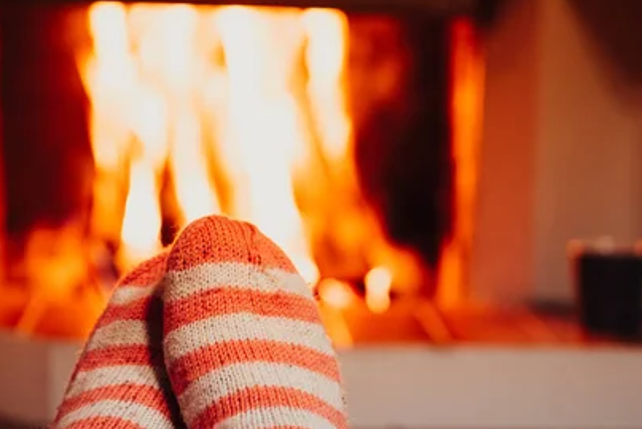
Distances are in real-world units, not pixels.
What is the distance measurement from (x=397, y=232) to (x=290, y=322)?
46cm

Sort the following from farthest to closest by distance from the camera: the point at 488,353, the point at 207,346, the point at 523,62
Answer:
the point at 523,62, the point at 488,353, the point at 207,346

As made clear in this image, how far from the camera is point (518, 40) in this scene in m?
1.21

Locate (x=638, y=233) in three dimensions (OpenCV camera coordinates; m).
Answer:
(0.38, 0.02, 1.26)

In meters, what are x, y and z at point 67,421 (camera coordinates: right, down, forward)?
(-0.20, 0.16, 0.80)

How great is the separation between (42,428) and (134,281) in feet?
0.61

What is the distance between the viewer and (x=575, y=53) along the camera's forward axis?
1195 mm

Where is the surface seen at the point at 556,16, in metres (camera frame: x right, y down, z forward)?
(0.26, -0.22, 1.17)

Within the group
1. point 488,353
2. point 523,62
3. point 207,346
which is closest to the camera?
point 207,346

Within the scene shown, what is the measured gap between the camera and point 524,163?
121cm

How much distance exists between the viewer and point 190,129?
1.30 meters

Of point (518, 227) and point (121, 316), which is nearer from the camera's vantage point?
point (121, 316)

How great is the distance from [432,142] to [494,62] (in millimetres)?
128

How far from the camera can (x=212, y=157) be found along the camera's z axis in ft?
4.28

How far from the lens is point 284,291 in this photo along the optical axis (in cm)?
90

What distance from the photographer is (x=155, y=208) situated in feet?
4.26

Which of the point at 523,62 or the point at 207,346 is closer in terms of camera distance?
the point at 207,346

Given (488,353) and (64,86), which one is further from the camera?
(64,86)

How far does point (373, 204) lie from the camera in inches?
51.7

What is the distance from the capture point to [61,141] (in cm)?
130

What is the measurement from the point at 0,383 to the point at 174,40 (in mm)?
493

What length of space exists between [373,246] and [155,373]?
0.50m

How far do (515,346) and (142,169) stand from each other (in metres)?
0.54
